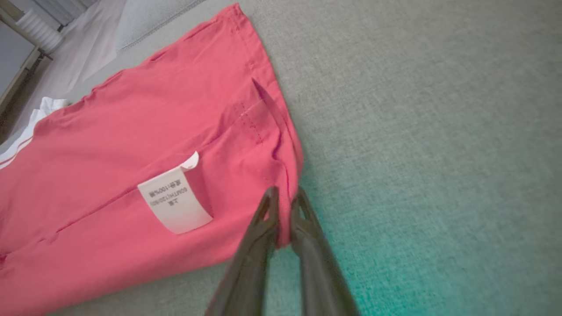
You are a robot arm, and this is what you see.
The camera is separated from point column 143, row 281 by 13 centimetres.
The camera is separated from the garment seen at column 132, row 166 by 17 centimetres.
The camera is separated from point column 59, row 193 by 18 centimetres.
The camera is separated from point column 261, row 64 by 17 centimetres.
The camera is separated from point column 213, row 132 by 15 centimetres.
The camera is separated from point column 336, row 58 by 15 centimetres.
